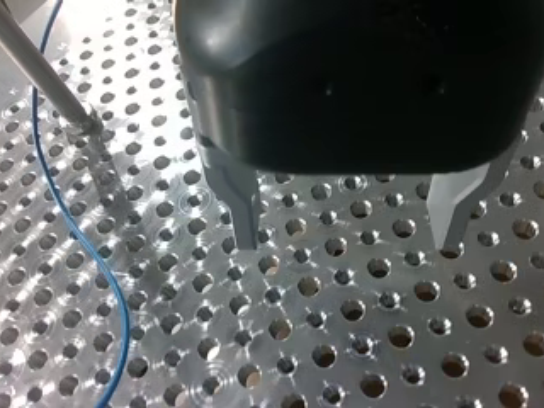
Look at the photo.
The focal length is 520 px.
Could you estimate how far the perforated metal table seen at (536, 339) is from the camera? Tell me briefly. Around 0.171 m.
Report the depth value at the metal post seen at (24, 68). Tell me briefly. Close to 0.247 m.
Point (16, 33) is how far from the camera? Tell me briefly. Roughly 0.235 m.
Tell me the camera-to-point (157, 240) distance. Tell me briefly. Approximately 0.232 m.
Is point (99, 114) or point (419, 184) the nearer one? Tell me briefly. The nearer one is point (419, 184).
